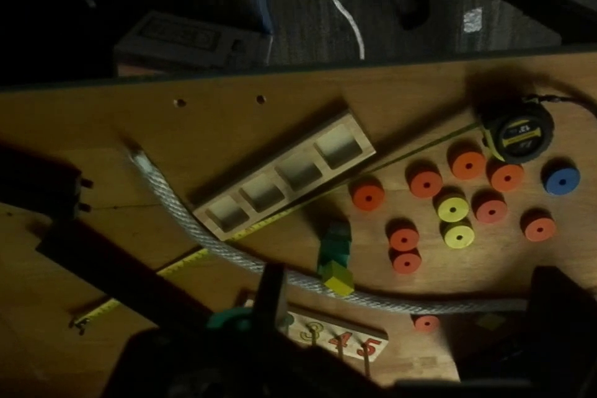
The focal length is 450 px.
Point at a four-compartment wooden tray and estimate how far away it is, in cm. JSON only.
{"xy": [281, 180], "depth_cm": 49.9}
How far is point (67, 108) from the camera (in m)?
0.461
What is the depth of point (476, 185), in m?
0.514
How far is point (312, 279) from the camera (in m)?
0.581
